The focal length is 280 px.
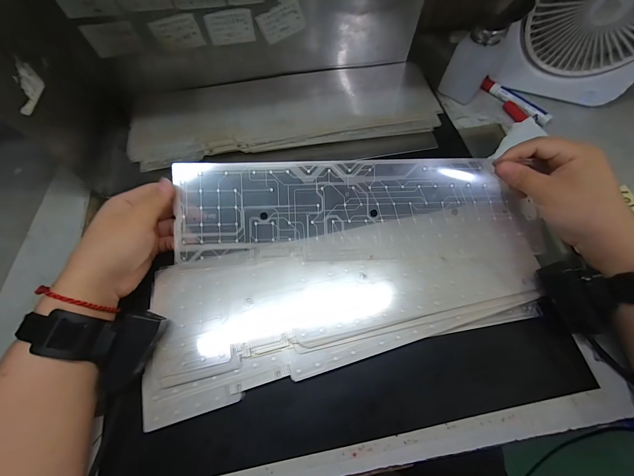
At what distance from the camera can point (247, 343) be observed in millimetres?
280

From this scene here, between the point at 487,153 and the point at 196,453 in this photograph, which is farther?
the point at 487,153

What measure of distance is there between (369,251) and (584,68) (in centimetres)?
42.6

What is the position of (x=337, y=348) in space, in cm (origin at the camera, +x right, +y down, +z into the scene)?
(2.1, 11.2, 28.2)

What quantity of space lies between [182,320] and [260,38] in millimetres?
384

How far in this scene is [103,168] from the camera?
38.4cm

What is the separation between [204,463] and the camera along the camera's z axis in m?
0.251

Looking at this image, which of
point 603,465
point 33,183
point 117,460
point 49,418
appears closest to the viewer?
point 49,418

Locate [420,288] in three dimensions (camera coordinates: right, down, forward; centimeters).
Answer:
(11.2, 5.5, 30.3)

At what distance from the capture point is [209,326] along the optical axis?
28.8 centimetres

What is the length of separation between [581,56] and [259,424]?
0.623m

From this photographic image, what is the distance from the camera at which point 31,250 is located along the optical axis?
0.347 meters

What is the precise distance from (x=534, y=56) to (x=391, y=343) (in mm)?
468

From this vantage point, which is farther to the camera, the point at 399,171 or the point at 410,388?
the point at 399,171

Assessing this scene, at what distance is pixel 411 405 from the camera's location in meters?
0.263

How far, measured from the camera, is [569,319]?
0.295 m

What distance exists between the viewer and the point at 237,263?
1.021 ft

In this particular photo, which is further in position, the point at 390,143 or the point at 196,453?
the point at 390,143

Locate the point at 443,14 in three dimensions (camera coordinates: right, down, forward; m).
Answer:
(0.247, -0.435, 0.544)

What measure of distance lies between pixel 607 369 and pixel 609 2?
429 millimetres

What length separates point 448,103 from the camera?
446mm

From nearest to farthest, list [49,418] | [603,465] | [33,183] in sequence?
[49,418]
[33,183]
[603,465]

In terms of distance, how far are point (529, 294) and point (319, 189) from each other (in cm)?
25.8
